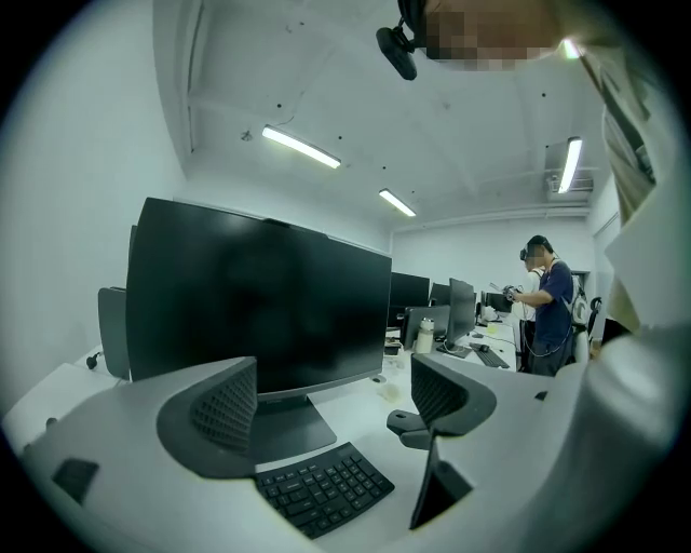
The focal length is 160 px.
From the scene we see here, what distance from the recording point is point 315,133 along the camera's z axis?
7.015 feet

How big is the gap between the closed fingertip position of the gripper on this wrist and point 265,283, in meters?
0.206

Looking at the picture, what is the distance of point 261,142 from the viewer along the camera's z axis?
221.3 centimetres

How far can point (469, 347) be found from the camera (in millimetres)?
927

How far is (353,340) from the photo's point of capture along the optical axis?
0.360m

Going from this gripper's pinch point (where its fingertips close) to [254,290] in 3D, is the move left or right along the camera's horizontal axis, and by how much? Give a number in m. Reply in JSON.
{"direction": "left", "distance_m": 0.154}

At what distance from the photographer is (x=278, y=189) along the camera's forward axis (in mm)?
2991

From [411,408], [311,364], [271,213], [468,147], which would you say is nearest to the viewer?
[311,364]

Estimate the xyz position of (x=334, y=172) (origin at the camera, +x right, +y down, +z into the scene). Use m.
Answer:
(-0.213, -2.191, 3.057)

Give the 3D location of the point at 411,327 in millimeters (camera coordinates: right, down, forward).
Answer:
(388, 292, 875)

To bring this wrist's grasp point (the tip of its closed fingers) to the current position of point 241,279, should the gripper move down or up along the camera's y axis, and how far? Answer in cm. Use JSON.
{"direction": "up", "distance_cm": 5.0}

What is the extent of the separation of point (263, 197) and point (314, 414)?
138.49 inches

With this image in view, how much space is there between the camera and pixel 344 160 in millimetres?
2725

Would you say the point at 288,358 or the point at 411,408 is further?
the point at 411,408

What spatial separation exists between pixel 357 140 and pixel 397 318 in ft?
9.320

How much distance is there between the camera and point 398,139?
2129 millimetres

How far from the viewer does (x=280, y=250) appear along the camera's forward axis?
0.272 meters

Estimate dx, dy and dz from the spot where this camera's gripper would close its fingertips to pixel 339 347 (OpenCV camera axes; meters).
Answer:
(-0.018, 0.099, 0.228)

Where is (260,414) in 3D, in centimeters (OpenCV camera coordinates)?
(-19.8, 32.6, 29.3)

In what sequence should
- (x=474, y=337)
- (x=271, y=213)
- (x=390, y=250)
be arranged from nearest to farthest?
1. (x=474, y=337)
2. (x=271, y=213)
3. (x=390, y=250)

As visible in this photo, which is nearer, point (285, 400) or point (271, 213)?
point (285, 400)

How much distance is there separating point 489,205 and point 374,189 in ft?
8.994

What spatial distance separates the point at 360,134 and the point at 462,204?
2917 millimetres

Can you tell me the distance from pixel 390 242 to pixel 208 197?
4.682 m

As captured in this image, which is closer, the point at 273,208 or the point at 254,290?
the point at 254,290

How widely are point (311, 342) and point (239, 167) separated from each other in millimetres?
3746

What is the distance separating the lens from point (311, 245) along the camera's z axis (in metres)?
0.306
